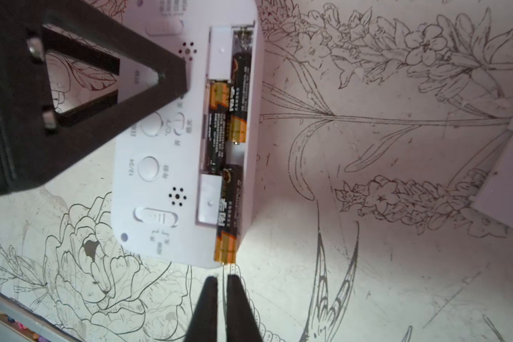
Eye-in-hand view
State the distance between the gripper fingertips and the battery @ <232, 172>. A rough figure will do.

5 cm.

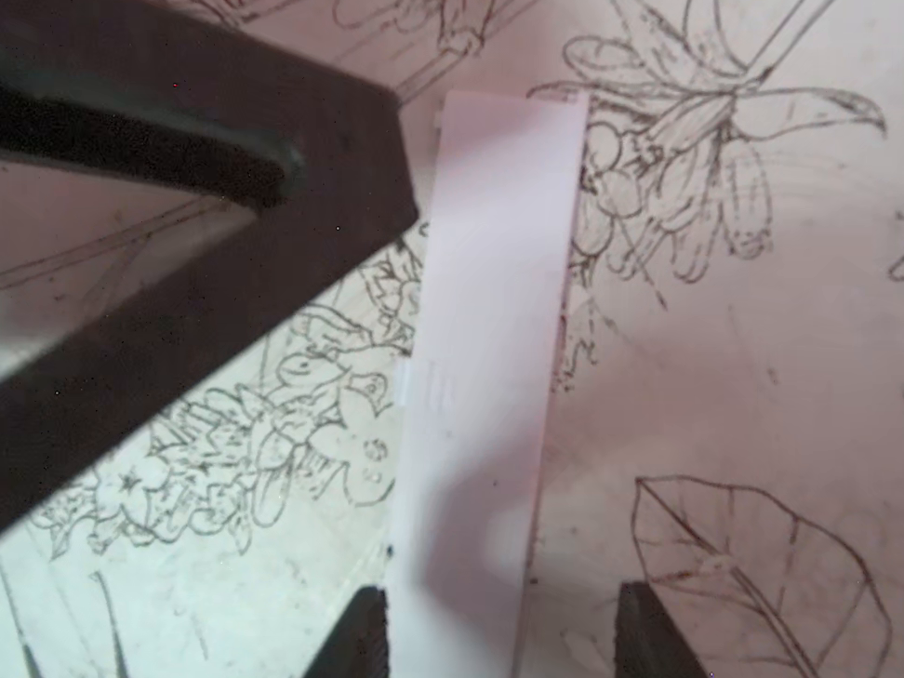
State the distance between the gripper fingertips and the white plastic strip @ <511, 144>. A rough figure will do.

7 cm.

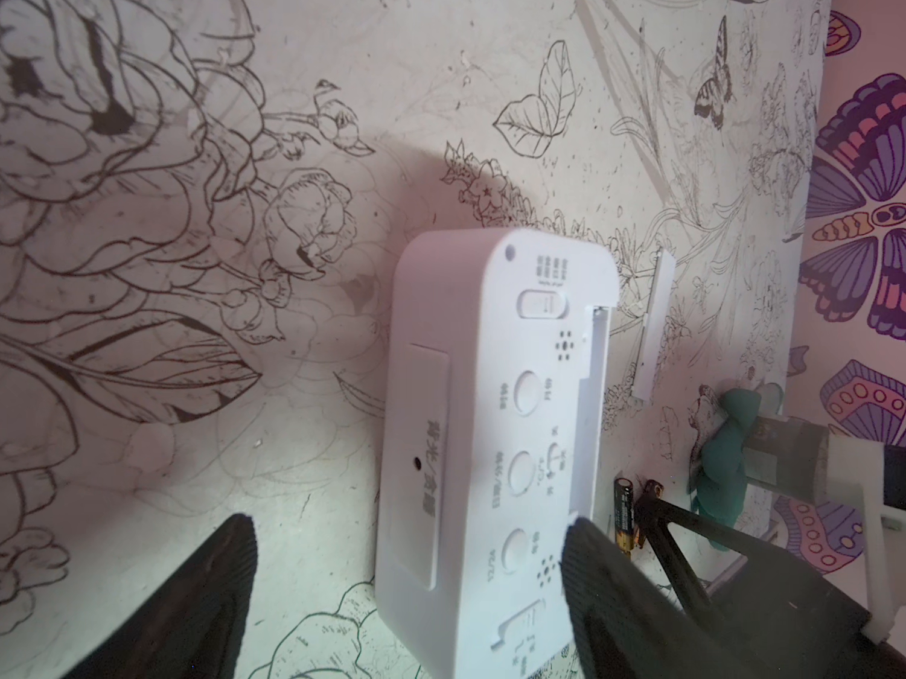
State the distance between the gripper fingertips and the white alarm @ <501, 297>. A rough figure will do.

6 cm.

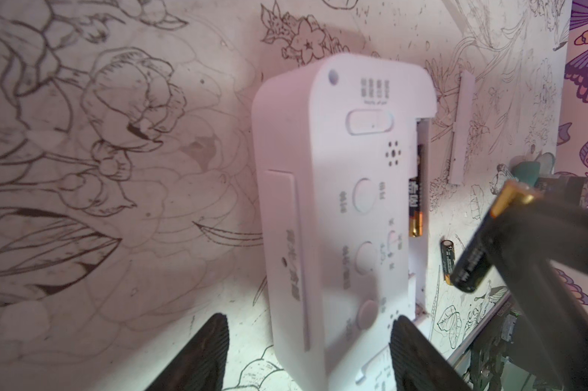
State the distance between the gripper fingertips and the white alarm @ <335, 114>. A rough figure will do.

7 cm.

